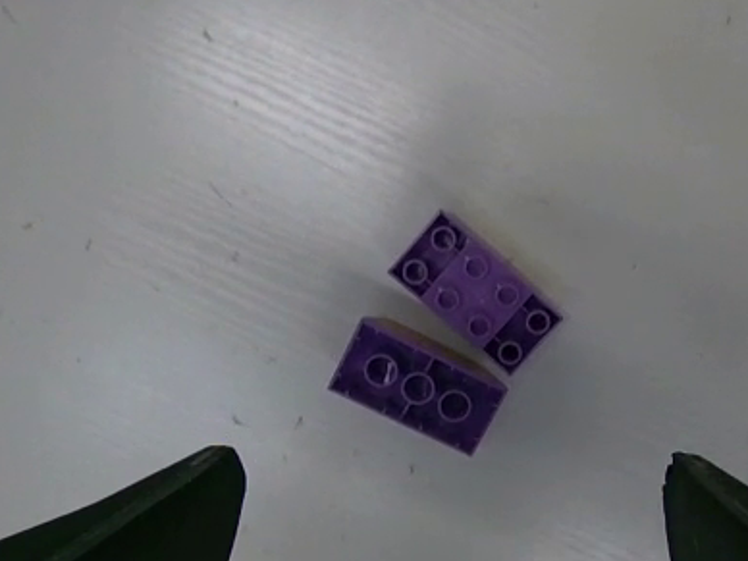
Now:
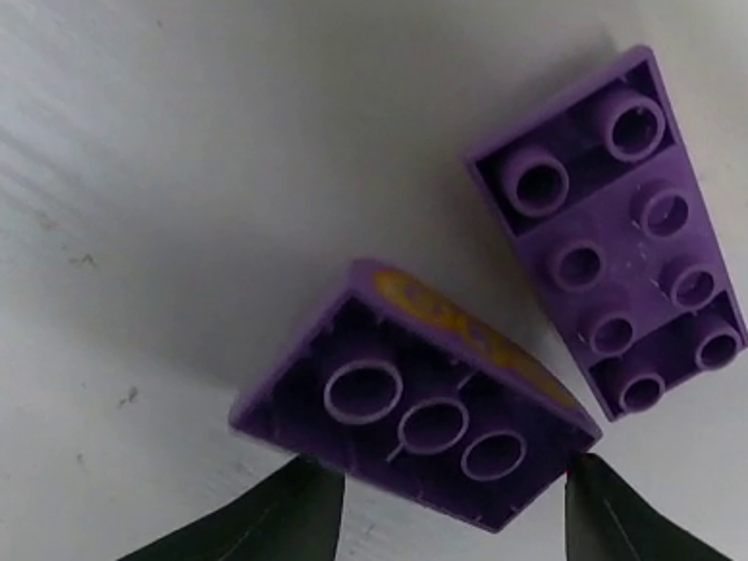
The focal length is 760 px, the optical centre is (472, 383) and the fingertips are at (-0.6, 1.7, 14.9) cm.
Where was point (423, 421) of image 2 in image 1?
[412, 385]
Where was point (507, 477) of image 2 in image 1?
[466, 419]
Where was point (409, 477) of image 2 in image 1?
[415, 420]
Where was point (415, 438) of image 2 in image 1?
[411, 395]
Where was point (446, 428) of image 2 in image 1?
[419, 388]
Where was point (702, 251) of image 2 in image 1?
[505, 278]
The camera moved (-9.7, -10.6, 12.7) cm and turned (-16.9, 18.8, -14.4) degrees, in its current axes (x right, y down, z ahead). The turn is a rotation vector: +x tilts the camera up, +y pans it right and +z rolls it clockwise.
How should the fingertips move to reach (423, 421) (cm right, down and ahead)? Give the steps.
Match in image 1: (412, 385)
Lens distortion: small
Without the rotation = (412, 385) rotated by (16.9, -18.8, 14.4) degrees = (168, 92)
Disparity in y = 92 − 421 = -329 px
Pixels from centre = 92 − 383 = -291 px
Depth = (focal length × move down − pixels from centre × move ahead) / disparity = (760 × (-10.6) − (-291) × 12.7) / (-329) = (-8056 − (-3695.7)) / (-329) = -4360.3 / (-329) = 13.3 cm
Right of the camera = (x − centre x) × depth / focal length = (423 − 472) × 13.3 / 760 = -0.9 cm
Down from the camera = (y − centre y) × depth / focal length = (421 − 383) × 13.3 / 760 = 0.7 cm
From the fingertips = (right, down, depth) − fingertips = (-0.9, 0.7, 13.3) − (-0.6, 1.7, 14.9) = (-0.3, -1.0, -1.6) cm
Is that point where the fingertips would close? no
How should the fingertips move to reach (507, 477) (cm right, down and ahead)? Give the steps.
Match in image 1: (466, 419)
Lens distortion: small
Without the rotation = (466, 419) rotated by (16.9, -18.8, 14.4) degrees = (223, 150)
Disparity in y = 150 − 477 = -327 px
Pixels from centre = 150 − 383 = -233 px
Depth = (focal length × move down − pixels from centre × move ahead) / disparity = (760 × (-10.6) − (-233) × 12.7) / (-327) = (-8056 − (-2959.1)) / (-327) = -5096.9 / (-327) = 15.6 cm
Right of the camera = (x − centre x) × depth / focal length = (507 − 472) × 15.6 / 760 = 0.7 cm
Down from the camera = (y − centre y) × depth / focal length = (477 − 383) × 15.6 / 760 = 1.9 cm
From the fingertips = (right, down, depth) − fingertips = (0.7, 1.9, 15.6) − (-0.6, 1.7, 14.9) = (1.3, 0.2, 0.7) cm
Is that point where the fingertips would close? yes
